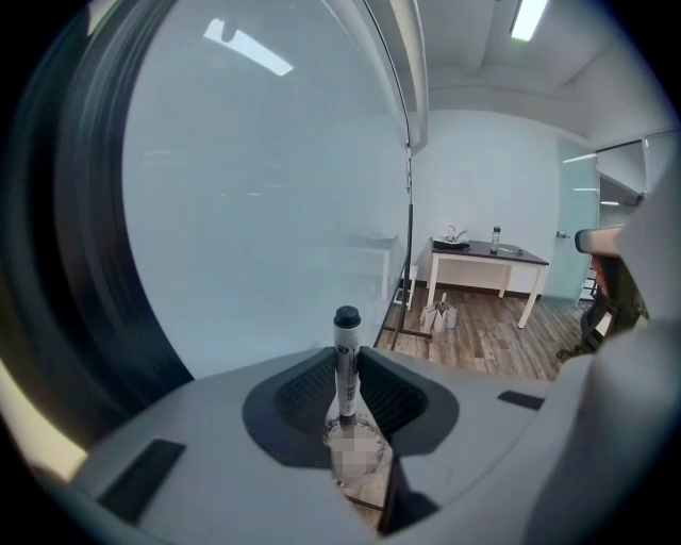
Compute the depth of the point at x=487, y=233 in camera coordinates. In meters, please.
That's 1.624 meters.

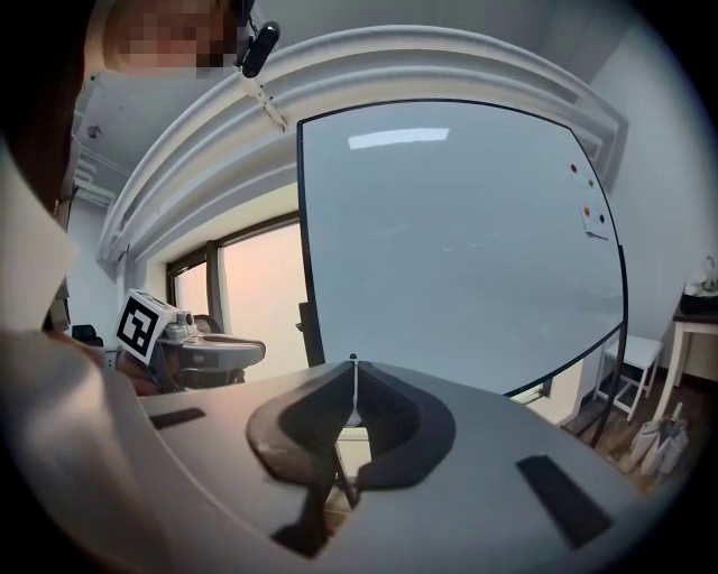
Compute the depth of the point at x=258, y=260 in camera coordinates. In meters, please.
That's 1.228 meters.

